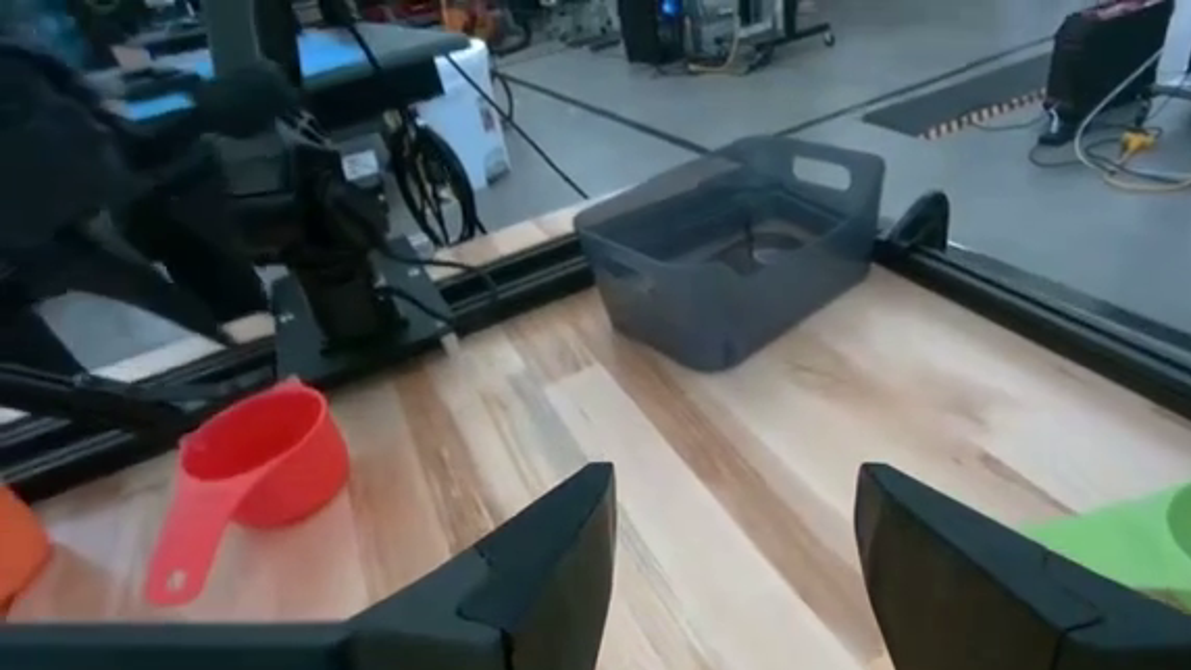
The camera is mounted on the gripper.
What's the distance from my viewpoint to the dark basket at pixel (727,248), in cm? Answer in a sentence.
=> Seen from the camera, the dark basket at pixel (727,248) lies at a depth of 58.9 cm.
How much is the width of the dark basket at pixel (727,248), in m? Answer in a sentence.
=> Side to side, the width of the dark basket at pixel (727,248) is about 0.216 m.
